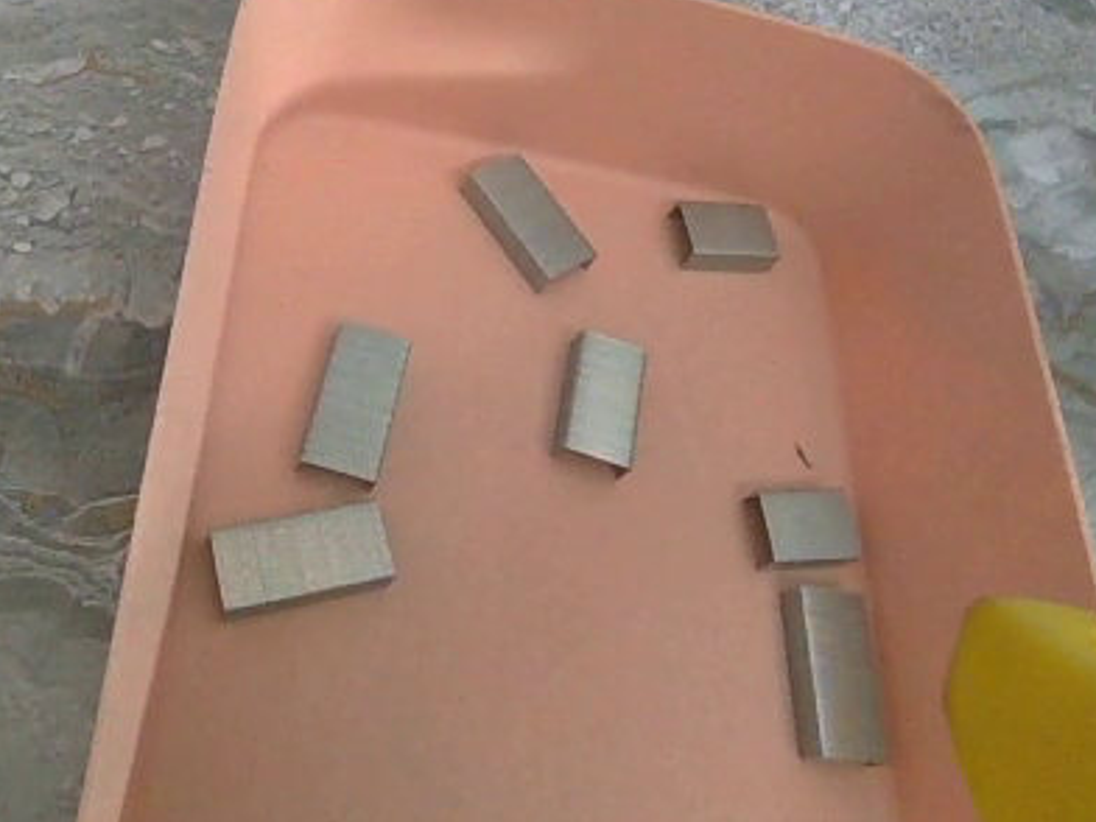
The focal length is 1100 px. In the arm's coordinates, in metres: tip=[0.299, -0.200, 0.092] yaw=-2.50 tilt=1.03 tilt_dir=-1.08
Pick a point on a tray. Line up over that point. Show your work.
Tray: at (616, 40)
Where the gripper would land: (288, 775)
Gap right in the image ≈ 0.046 m
Gap up in the image ≈ 0.117 m
Image right, in the arm's axes = (cos(yaw), sin(yaw)) = (cos(-2.50), sin(-2.50)) = (-0.801, -0.598)
Image up, in the arm's axes = (-sin(yaw), cos(yaw)) = (0.598, -0.801)
Move = gap right × image right + gap up × image up = 0.046 × (-0.801, -0.598) + 0.117 × (0.598, -0.801) = (0.033, -0.121) m
New position = tip + move = (0.299, -0.200) + (0.033, -0.121) = (0.332, -0.321) m
Length of the move = √(0.033² + (-0.121)²) = 0.125 m
Lined up to begin with (within 0.02 m)? 0.125 ≥ 0.02, so no
